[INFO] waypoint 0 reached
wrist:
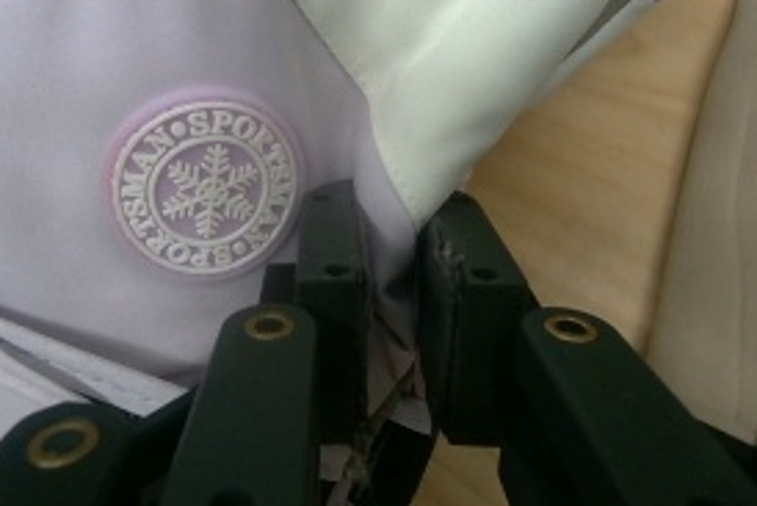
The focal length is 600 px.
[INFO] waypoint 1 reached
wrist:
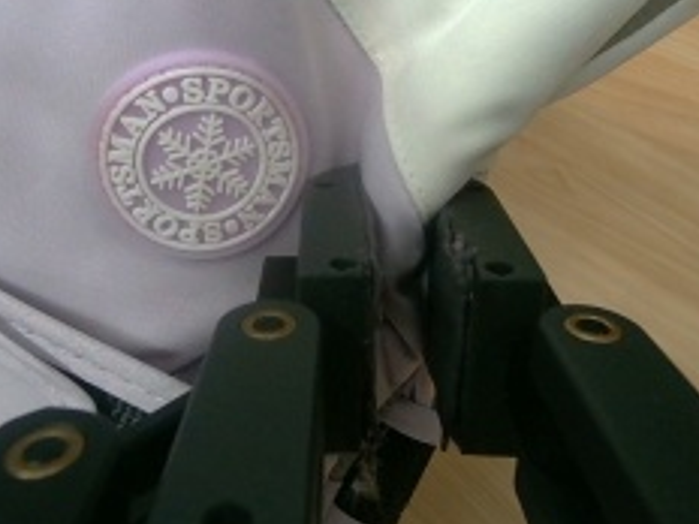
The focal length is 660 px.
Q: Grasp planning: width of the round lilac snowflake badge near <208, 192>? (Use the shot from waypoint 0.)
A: 2.9 cm, roughly.
